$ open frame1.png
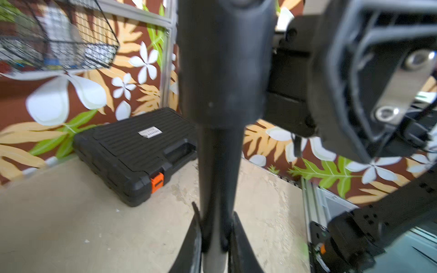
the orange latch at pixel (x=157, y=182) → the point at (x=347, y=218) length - 45.6 cm
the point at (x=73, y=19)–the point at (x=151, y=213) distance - 47.8 cm
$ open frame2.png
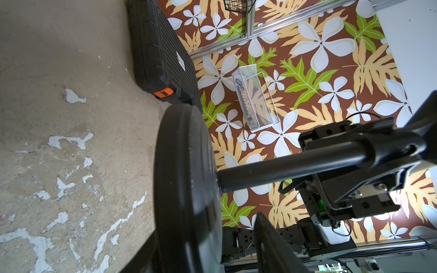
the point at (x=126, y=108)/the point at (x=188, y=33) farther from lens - the point at (x=188, y=33)
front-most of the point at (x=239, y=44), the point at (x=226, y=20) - the point at (x=226, y=20)
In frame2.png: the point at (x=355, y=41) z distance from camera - 69.8 cm
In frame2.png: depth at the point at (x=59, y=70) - 22.8 cm
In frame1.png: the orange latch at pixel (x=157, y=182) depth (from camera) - 40.6 cm
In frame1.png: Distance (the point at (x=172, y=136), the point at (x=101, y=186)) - 23.5 cm
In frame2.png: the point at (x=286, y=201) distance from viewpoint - 73.9 cm
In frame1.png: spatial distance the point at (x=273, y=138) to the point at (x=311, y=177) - 22.6 cm
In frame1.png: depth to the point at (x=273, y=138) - 64.9 cm
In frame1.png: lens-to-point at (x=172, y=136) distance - 53.7 cm
